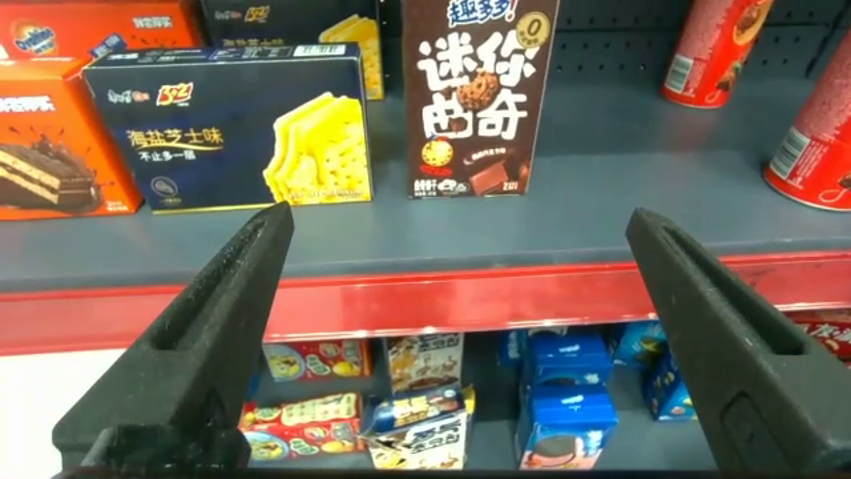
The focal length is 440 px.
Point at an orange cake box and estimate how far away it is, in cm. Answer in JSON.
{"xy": [53, 140], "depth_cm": 27.2}
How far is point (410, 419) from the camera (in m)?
0.465
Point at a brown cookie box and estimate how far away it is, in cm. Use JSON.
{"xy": [475, 92], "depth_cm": 27.8}
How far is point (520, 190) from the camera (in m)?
0.331
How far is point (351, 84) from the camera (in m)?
0.267
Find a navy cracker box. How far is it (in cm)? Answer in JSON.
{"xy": [228, 127], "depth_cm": 27.4}
